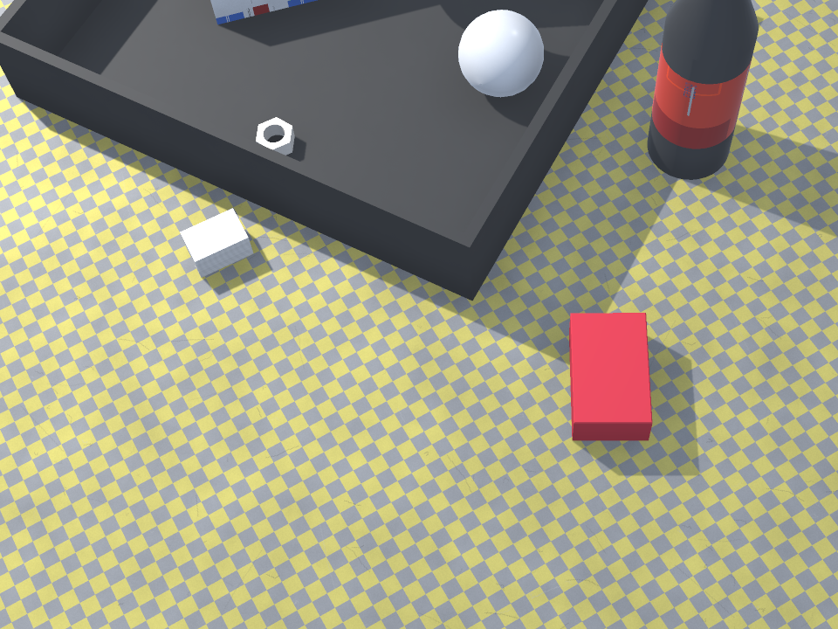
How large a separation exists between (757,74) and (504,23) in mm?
201

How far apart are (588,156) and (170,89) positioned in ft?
1.07

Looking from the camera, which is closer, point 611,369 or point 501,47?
point 611,369

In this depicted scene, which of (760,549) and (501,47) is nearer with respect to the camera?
(760,549)

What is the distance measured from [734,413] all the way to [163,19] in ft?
1.78

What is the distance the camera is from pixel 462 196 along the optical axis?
102.1 centimetres

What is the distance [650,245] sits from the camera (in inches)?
39.22

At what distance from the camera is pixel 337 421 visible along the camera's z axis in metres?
0.95

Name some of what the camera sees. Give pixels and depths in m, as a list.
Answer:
- ball (501, 53): 1.008 m

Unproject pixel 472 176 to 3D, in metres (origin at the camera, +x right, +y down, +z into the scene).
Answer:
(0.039, -0.101, 1.028)

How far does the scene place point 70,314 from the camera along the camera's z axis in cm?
99.9

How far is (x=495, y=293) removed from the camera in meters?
0.99

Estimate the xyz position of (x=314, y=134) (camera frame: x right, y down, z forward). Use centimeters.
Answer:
(-7.8, -13.5, 105.4)

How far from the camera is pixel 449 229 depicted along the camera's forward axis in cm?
92.5

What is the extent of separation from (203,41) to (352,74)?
124 mm

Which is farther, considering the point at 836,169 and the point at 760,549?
the point at 836,169

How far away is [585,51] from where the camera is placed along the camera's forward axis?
38.78 inches

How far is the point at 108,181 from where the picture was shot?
1.05m
